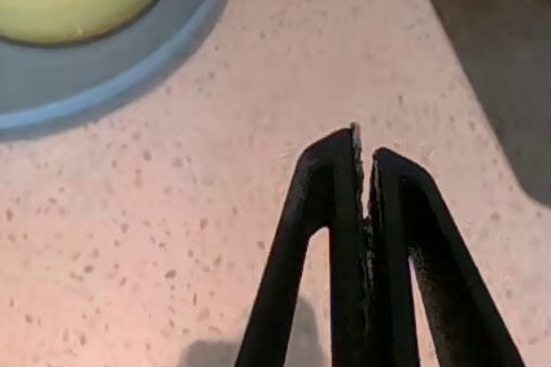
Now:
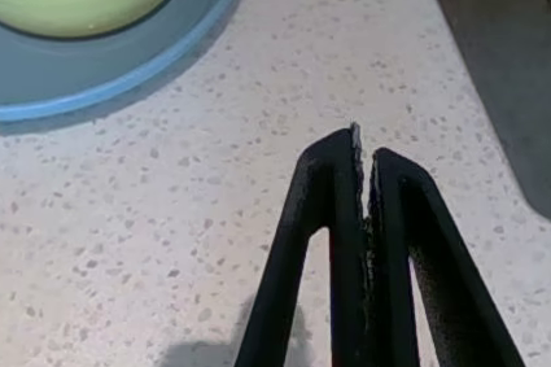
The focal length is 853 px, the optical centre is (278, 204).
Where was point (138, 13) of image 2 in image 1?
[125, 16]
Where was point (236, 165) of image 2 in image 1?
[229, 163]
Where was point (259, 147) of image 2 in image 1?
[252, 145]
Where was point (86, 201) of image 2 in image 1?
[80, 206]
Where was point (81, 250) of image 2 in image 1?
[77, 256]
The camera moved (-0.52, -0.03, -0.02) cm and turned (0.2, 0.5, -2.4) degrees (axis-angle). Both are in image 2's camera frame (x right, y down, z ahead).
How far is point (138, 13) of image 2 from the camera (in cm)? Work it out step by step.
Match in image 1: (125, 16)
Lens distortion: small
With the camera's turn undone = (125, 16) rotated by (-0.2, -0.5, 2.4) degrees = (125, 12)
Disparity in x = 125 − 138 = -13 px
Pixels from centre = 125 − 278 = -153 px
Depth = (focal length × move right − pixels from centre × move ahead) ÷ disparity = (853 × (-0.52) − (-153) × (-0.02)) ÷ (-13) = (-443.56 − 3.06) ÷ (-13) = -446.62 ÷ (-13) = 34.4 cm
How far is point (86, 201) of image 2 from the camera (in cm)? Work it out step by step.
Match in image 1: (80, 206)
Lens distortion: small
With the camera's turn undone = (80, 206) rotated by (-0.2, -0.5, 2.4) degrees = (72, 201)
Disparity in x = 72 − 86 = -14 px
Pixels from centre = 72 − 278 = -206 px
Depth = (focal length × move right − pixels from centre × move ahead) ÷ disparity = (853 × (-0.52) − (-206) × (-0.02)) ÷ (-14) = (-443.56 − 4.12) ÷ (-14) = -447.68 ÷ (-14) = 32.0 cm
